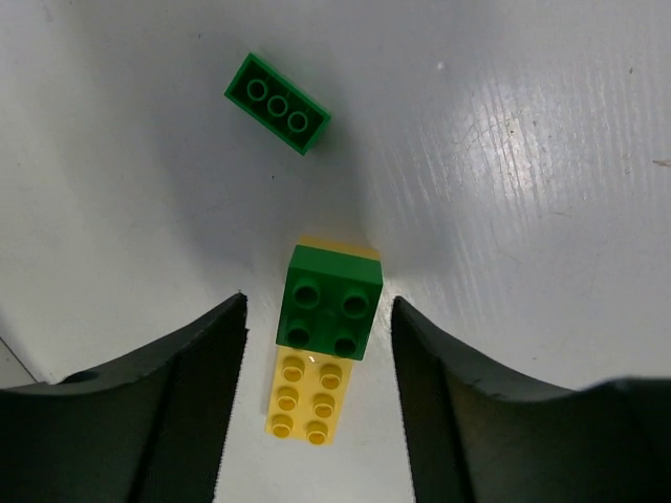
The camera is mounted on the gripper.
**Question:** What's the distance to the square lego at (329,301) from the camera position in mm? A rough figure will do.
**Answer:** 137 millimeters

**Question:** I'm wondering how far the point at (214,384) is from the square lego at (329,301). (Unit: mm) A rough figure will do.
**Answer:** 45 millimeters

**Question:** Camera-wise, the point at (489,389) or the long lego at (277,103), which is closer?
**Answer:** the point at (489,389)

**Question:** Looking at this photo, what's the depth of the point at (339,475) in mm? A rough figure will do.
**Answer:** 210 millimeters

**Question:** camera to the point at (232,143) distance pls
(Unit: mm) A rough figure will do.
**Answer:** 146 millimeters

